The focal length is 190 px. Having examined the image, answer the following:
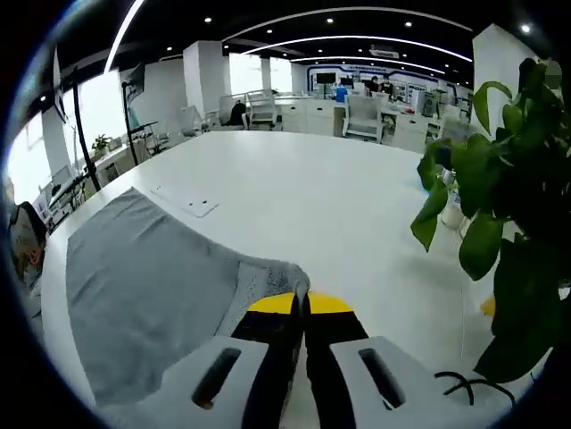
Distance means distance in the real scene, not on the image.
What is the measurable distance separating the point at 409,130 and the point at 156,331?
2481 mm

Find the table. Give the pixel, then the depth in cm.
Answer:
(339, 197), 36.7 cm

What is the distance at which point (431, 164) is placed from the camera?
21.0 cm

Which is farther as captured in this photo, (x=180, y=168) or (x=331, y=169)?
(x=180, y=168)

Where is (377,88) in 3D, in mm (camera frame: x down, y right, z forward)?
(-3599, 2470, 4453)

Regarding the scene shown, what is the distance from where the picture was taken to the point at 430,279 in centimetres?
19.7

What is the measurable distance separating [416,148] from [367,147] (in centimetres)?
180.3

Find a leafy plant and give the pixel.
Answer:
[508, 206]

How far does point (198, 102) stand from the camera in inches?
134.70

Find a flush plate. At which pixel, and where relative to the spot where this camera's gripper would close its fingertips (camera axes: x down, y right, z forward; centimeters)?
[187, 204], offset (-6.5, -25.0, 24.2)

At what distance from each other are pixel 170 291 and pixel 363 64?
24.851ft

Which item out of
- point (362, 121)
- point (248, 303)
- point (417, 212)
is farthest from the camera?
point (362, 121)

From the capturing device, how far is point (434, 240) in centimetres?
25.1

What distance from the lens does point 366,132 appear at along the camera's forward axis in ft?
6.74

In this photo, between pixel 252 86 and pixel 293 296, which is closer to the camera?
pixel 293 296

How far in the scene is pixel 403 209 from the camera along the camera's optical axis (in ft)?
1.06

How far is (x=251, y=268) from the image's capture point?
0.23 meters

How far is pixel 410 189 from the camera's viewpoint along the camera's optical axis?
1.255 feet

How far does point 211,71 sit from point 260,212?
15.552 feet

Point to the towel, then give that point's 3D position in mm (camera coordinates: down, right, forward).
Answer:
(143, 277), at (107, -237, 207)

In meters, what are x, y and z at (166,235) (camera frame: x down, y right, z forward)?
(0.049, -0.239, 0.287)
